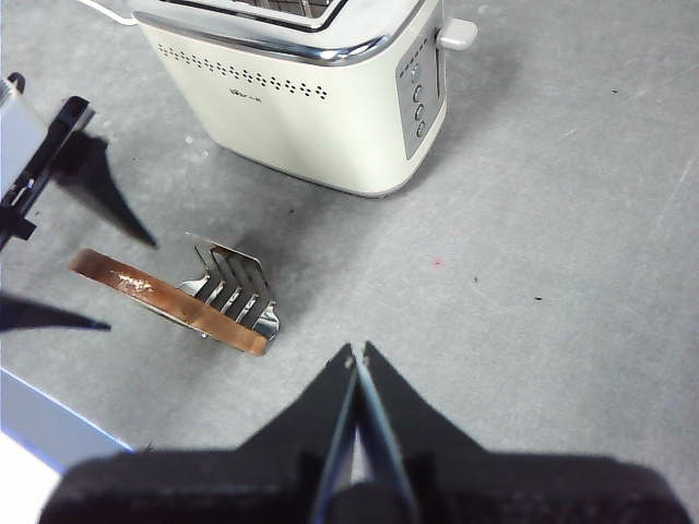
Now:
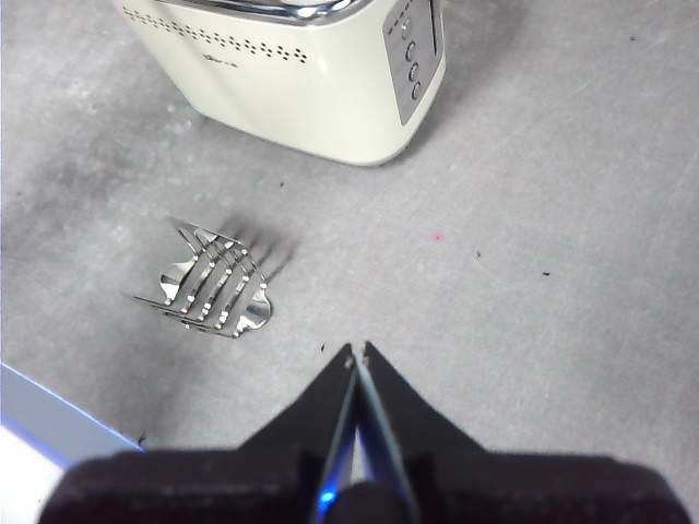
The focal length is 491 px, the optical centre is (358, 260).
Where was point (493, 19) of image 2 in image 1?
[489, 70]
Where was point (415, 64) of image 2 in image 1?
[421, 106]
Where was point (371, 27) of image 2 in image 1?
[385, 70]
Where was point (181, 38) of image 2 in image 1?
[211, 74]
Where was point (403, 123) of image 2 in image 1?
[408, 158]
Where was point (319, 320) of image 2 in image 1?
[324, 337]
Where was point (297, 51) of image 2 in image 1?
[318, 89]
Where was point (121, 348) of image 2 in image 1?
[131, 361]
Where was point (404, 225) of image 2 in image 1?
[406, 251]
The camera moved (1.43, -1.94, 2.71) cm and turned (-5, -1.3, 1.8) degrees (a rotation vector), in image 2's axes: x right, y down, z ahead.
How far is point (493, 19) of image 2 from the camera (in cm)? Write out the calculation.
Same point in image 1: (489, 70)
Lens distortion: small
Corrected for the turn = (489, 70) rotated by (5, 1.3, -1.8) degrees = (499, 13)
Parallax in x = 499 - 493 = 6 px, too small to triangulate
Depth by eye ≈ 49.0 cm
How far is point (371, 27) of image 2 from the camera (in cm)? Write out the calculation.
Same point in image 1: (385, 70)
Lens distortion: small
Corrected for the turn = (385, 70) rotated by (5, 1.3, -1.8) degrees = (391, 18)
Parallax in x = 391 - 371 = 20 px
Pixels from centre = 391 - 358 = 33 px
Depth = (focal length · move right - pixels from centre · move ahead) / parallax = (491 · 1.43 - 33 · 2.71) / 20 = (702.13 - 89.43) / 20 = 612.7 / 20 = 30.6 cm
